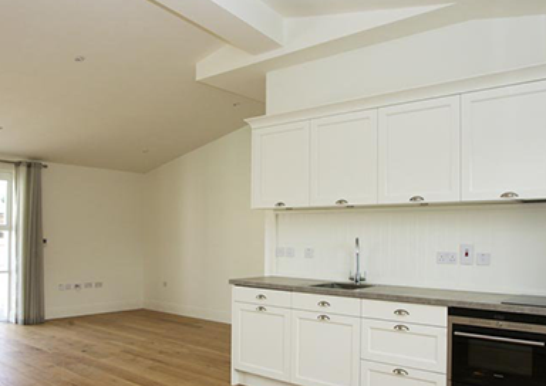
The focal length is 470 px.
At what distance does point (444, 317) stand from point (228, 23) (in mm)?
2528

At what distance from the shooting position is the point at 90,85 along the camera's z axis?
16.2 feet

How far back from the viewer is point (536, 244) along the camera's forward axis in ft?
10.9

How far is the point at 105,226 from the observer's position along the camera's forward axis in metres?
7.91

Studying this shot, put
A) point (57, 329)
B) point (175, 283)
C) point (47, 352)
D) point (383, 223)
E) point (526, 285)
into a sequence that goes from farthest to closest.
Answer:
point (175, 283) > point (57, 329) > point (47, 352) > point (383, 223) > point (526, 285)

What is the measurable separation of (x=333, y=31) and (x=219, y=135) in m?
3.71

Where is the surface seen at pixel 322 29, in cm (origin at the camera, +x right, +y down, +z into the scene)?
(37, -130, 391)

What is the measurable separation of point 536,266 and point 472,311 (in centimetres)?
65

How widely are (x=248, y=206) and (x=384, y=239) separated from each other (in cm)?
327

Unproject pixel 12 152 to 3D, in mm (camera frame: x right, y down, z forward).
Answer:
(-3791, -593, 6561)

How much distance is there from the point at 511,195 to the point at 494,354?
98 cm

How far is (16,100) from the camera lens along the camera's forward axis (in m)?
4.98

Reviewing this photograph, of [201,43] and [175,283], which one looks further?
[175,283]

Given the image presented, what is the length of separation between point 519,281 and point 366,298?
3.31 ft

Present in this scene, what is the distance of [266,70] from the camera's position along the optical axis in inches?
180

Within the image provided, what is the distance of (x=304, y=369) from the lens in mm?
3634

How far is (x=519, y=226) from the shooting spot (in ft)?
11.2

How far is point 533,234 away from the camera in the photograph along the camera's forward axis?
3.35 m

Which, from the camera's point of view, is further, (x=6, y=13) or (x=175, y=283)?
(x=175, y=283)

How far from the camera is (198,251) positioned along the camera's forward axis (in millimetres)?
7539

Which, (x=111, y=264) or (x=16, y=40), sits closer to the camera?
(x=16, y=40)

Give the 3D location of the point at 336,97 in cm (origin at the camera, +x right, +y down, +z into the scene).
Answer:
(52, -81, 418)

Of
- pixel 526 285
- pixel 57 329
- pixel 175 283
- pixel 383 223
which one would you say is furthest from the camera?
pixel 175 283
